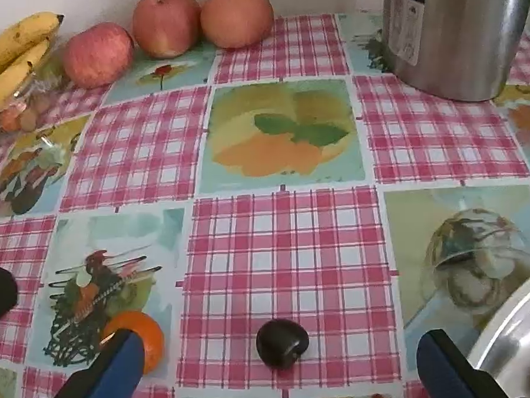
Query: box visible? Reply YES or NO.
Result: NO
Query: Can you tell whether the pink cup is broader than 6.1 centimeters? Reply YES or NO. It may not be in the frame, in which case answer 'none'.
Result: none
Query: Find the dark plum. Give the pixel, then the depth in centimeters. It may not be in the frame, in which case answer 'none'.
Result: (281,343), 17.2 centimeters
